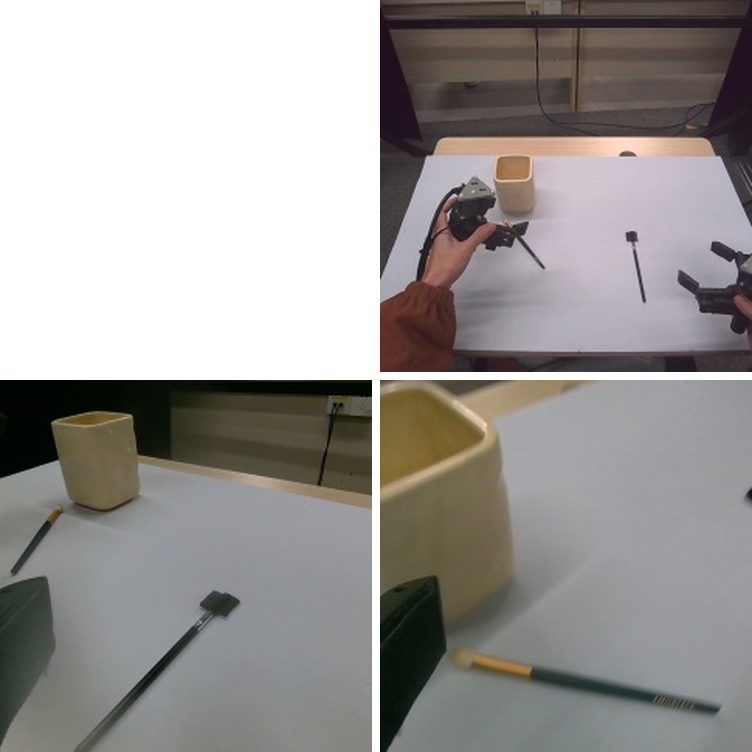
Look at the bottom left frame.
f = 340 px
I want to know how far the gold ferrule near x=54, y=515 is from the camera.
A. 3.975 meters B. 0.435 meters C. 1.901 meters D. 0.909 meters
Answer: B
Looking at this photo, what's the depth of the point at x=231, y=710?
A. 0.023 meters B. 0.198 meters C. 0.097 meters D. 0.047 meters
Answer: B
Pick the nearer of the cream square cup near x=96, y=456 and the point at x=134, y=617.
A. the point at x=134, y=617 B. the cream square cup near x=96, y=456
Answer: A
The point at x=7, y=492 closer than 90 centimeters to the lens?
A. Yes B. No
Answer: A
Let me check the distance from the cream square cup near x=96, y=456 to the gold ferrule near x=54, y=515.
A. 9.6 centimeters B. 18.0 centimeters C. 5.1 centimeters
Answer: A
